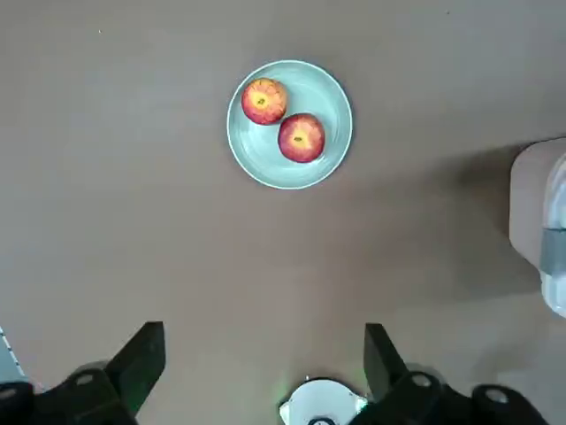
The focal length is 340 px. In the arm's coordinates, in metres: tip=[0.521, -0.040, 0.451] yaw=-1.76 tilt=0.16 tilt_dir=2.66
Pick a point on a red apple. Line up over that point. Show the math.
Red apple: at (302, 132)
Going straight down, the gripper lands at: (296, 174)
Offset right in the image ≈ 0.010 m
Offset up in the image ≈ 0.070 m
Image right, in the arm's axes = (cos(yaw), sin(yaw)) = (cos(-1.76), sin(-1.76)) = (-0.188, -0.982)
Image up, in the arm's axes = (-sin(yaw), cos(yaw)) = (0.982, -0.188)
Move = offset right * image right + offset up * image up = 0.010 * (-0.188, -0.982) + 0.070 * (0.982, -0.188) = (0.067, -0.023) m
Target = tip + move = (0.521, -0.040) + (0.067, -0.023) = (0.588, -0.063) m
Distance to move = sqrt(0.067^2 + (-0.023)^2) = 0.071 m
Already lined up (within 0.02 m)? 0.071 >= 0.02, so no
